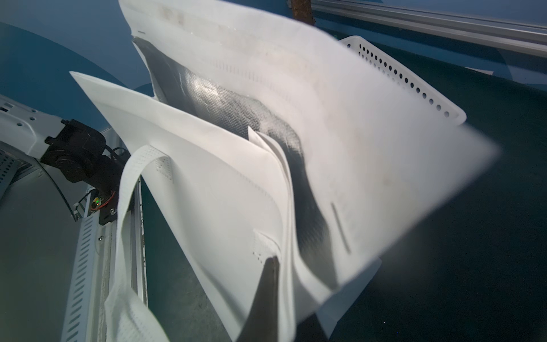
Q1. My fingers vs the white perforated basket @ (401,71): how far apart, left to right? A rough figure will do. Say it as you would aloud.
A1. right by nine inches

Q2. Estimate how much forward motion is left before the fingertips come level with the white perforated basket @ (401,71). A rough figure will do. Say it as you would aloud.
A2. twelve inches

